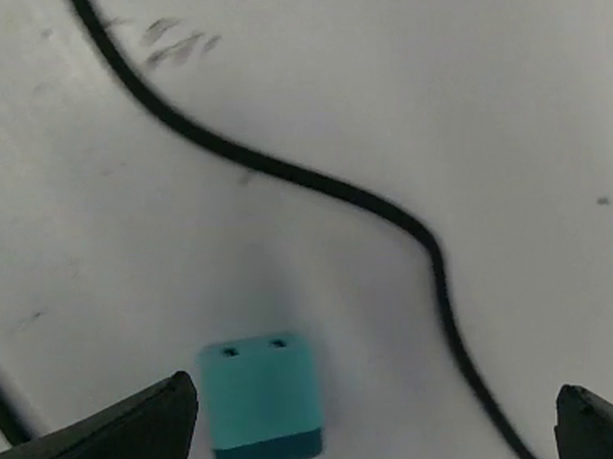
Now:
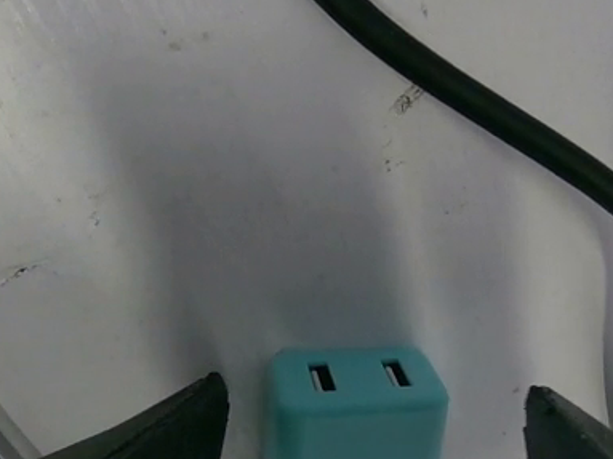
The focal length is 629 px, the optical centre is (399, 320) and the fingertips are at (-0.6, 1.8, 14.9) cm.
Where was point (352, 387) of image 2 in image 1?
[247, 352]
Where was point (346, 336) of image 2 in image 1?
[247, 331]
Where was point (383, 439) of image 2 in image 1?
[271, 379]
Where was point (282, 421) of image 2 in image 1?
[205, 380]
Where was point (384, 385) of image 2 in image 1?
[267, 348]
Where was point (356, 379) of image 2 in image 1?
[249, 349]
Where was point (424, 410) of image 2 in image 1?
[293, 356]
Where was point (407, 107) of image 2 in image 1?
[248, 183]
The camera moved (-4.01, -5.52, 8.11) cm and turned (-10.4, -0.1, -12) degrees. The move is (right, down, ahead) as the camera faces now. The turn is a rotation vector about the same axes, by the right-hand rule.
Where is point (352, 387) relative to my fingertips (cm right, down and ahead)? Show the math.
In image 1: (247, 352)
Lens distortion: small
Corrected for the turn = (247, 352) rotated by (10.4, 0.1, 12) degrees = (255, 205)
Parallax in y = 205 - 387 = -182 px
Pixels from centre = 205 - 320 = -115 px
Depth = (focal length · move down - pixels from centre · move ahead) / parallax = (629 · (-5.52) - (-115) · 8.11) / (-182) = (-3472.08 - (-932.65)) / (-182) = -2539.43 / (-182) = 14.0 cm
Right of the camera = (x - centre x) · depth / focal length = (352 - 399) · 14.0 / 629 = -1.0 cm
Down from the camera = (y - centre y) · depth / focal length = (387 - 320) · 14.0 / 629 = 1.5 cm
From the fingertips = (right, down, depth) - fingertips = (-1.0, 1.5, 14.0) - (-0.6, 1.8, 14.9) = (-0.4, -0.3, -0.9) cm
Between the fingers? yes
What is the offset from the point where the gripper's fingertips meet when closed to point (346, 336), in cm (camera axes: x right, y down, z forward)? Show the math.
In image 1: (247, 331)
Lens distortion: small
Corrected for the turn = (247, 331) rotated by (10.4, 0.1, 12) degrees = (259, 184)
Parallax in y = 184 - 336 = -152 px
Pixels from centre = 184 - 320 = -136 px
Depth = (focal length · move down - pixels from centre · move ahead) / parallax = (629 · (-5.52) - (-136) · 8.11) / (-152) = (-3472.08 - (-1102.96)) / (-152) = -2369.12 / (-152) = 15.6 cm
Right of the camera = (x - centre x) · depth / focal length = (346 - 399) · 15.6 / 629 = -1.3 cm
Down from the camera = (y - centre y) · depth / focal length = (336 - 320) · 15.6 / 629 = 0.4 cm
From the fingertips = (right, down, depth) - fingertips = (-1.3, 0.4, 15.6) - (-0.6, 1.8, 14.9) = (-0.7, -1.4, 0.7) cm
Between the fingers? maybe
